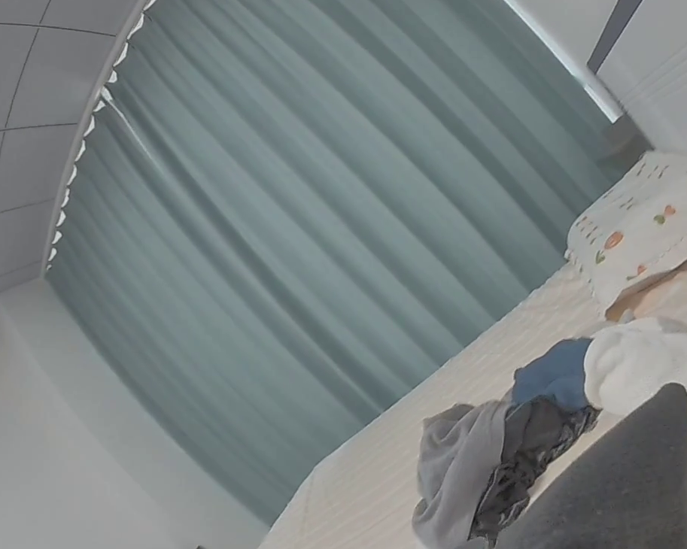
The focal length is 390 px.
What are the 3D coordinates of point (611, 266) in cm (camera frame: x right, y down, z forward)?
(47.3, -2.9, 59.2)

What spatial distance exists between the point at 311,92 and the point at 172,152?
35.21 inches

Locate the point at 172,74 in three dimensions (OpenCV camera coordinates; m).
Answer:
(-0.962, -1.060, 2.062)

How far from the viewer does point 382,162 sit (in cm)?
167.4

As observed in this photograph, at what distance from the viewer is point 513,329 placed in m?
1.07

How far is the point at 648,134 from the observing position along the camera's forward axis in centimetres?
89.2

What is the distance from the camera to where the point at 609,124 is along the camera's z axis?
1.24 metres

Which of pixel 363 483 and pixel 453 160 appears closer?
pixel 363 483

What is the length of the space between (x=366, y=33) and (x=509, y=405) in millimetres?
1642

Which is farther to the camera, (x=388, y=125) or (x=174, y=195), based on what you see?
(x=174, y=195)

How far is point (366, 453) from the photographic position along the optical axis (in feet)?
4.23

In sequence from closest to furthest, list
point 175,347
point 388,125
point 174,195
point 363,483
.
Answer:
point 363,483, point 388,125, point 174,195, point 175,347

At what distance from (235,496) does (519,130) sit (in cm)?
301.9

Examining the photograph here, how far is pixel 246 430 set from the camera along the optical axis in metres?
2.48

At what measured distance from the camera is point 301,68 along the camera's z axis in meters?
1.74

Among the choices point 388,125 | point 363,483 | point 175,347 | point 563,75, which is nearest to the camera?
point 363,483

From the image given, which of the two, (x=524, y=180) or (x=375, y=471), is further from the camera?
(x=524, y=180)

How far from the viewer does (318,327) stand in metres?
2.02

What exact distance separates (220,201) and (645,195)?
190.9 cm

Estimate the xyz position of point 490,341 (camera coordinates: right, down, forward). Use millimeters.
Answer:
(459, 211, 1168)

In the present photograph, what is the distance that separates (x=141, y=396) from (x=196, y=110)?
2.03 m

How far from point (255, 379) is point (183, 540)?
1378 millimetres

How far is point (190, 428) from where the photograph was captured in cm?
272.9
